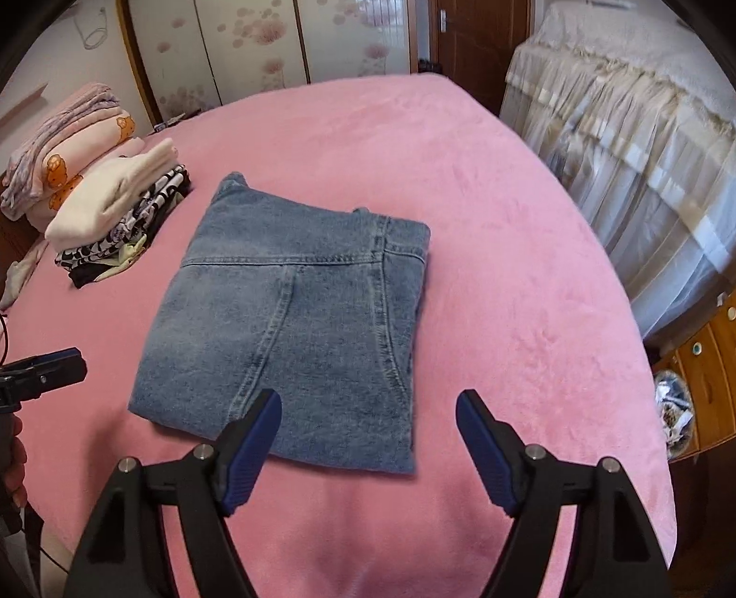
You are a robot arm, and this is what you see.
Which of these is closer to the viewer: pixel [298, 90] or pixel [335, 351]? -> pixel [335, 351]
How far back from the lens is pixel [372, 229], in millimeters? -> 295 millimetres
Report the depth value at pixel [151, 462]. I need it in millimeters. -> 188 millimetres
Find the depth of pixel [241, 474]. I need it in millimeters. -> 67 millimetres
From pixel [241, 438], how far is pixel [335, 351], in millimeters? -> 164 millimetres
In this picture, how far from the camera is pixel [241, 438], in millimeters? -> 75 millimetres
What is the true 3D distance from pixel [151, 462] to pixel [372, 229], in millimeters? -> 334 millimetres
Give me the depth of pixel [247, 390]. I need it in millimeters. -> 208 millimetres
